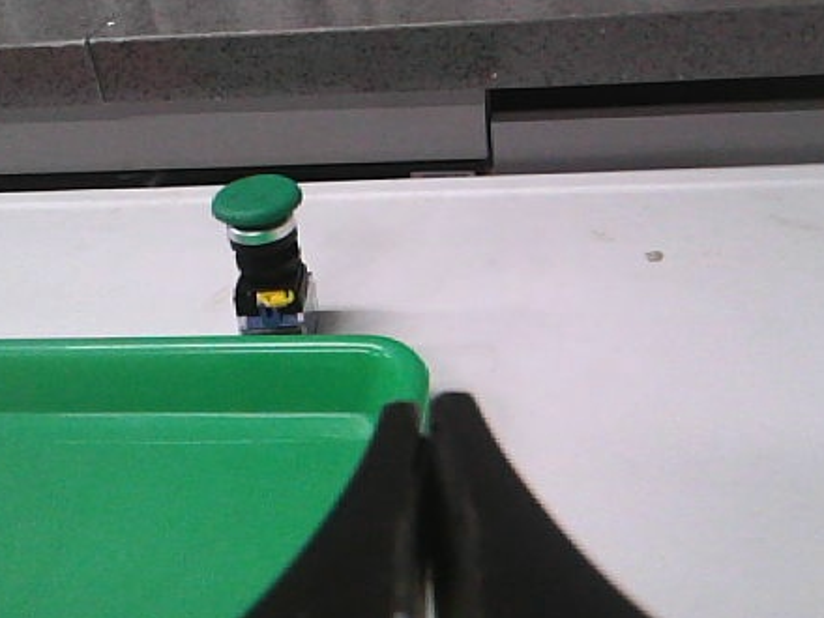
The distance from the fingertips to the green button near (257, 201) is 284 millimetres.
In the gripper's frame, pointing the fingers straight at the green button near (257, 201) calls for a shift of 73 millimetres left and 60 millimetres down.
